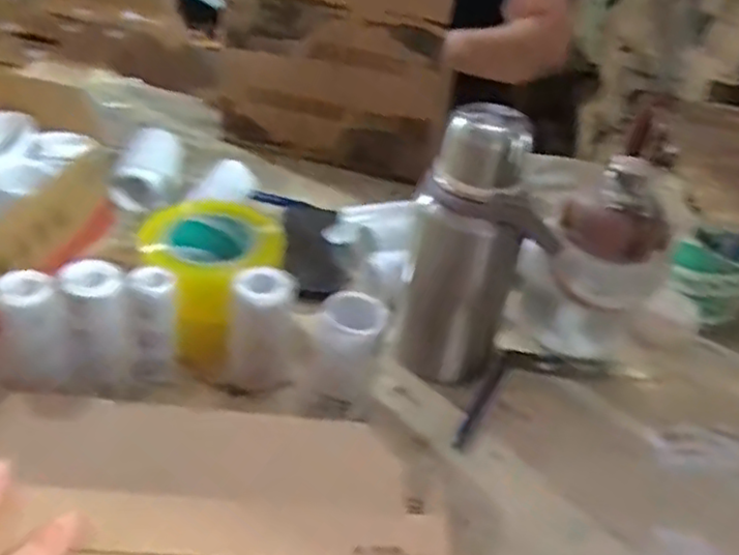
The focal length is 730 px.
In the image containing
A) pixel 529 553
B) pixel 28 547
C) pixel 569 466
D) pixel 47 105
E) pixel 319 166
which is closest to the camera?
pixel 28 547

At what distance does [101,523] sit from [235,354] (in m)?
0.289

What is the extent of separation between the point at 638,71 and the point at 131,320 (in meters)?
2.162

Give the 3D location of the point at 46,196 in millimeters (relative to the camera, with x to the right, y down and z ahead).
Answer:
(-293, -74, 653)

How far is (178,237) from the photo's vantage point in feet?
2.162

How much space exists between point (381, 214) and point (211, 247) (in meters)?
0.205

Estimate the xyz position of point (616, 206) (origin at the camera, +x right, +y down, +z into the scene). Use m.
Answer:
(0.213, -0.061, 0.633)

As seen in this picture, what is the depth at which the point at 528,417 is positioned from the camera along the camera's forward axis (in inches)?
25.62

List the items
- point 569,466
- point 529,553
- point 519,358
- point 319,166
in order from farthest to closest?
point 319,166 > point 519,358 > point 569,466 > point 529,553

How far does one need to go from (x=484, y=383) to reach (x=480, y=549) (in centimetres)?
17.8

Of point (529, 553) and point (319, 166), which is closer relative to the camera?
point (529, 553)

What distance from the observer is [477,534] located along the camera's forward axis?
0.535 metres

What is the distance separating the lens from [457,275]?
0.630m

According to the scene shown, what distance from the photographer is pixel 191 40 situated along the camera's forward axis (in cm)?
179.1

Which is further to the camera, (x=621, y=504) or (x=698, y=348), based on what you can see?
(x=698, y=348)

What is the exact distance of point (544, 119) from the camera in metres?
2.607

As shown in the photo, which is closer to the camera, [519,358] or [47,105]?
[519,358]

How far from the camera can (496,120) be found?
598mm

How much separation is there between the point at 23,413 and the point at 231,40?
63.6 cm

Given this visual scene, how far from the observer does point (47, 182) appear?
65.9 cm

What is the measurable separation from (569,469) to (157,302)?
367 mm

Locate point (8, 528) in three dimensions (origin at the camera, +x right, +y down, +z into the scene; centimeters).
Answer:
(-16.1, 11.2, 32.2)

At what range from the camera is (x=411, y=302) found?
0.674m
